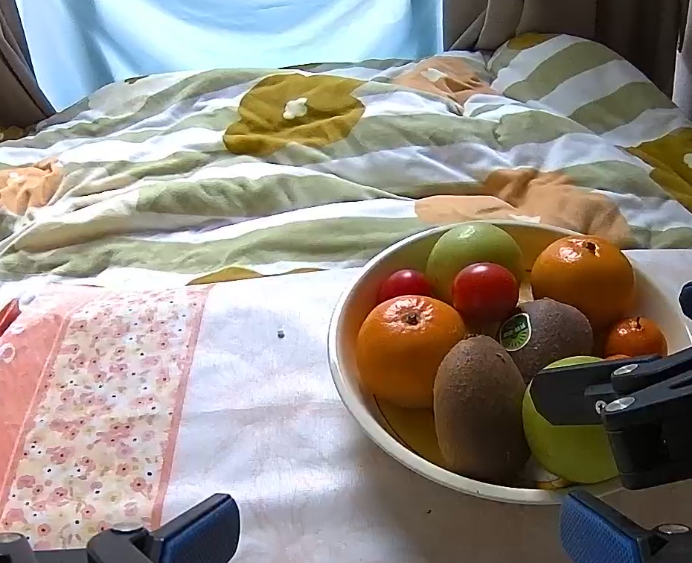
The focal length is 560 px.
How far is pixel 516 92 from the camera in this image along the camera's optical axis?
1.090 m

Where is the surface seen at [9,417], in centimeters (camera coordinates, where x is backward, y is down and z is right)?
(-31.5, 8.0, -22.8)

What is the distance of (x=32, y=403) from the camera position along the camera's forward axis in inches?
12.73

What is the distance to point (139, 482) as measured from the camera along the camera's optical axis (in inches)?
10.61

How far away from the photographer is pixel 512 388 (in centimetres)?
22.4

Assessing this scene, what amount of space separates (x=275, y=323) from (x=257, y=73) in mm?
881

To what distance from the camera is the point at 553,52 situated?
3.446 ft

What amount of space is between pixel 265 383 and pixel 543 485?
16.7 cm

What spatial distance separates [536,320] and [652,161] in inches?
29.69

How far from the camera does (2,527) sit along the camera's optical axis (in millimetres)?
250

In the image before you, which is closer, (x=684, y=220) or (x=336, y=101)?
(x=684, y=220)

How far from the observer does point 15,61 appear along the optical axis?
1277mm

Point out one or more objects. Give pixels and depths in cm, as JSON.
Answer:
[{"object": "bowl", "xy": [453, 476], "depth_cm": 21.6}, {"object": "cloth", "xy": [274, 424], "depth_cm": 29.1}]

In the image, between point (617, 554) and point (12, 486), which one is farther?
point (12, 486)

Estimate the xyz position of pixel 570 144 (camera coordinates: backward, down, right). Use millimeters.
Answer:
(-813, -228, 347)

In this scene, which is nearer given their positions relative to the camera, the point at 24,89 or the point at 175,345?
the point at 175,345

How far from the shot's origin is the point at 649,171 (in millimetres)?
798

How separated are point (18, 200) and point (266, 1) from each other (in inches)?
33.54
